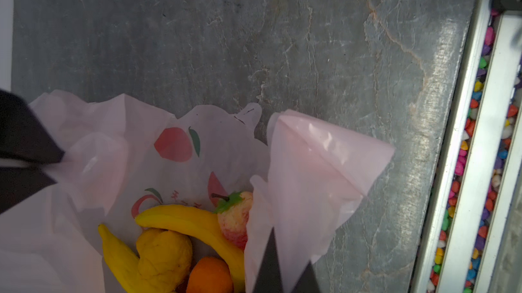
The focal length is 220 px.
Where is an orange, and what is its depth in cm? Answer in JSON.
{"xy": [208, 282], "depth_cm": 25.6}
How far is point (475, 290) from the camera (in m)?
0.213
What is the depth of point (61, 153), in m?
0.106
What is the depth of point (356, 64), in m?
0.231
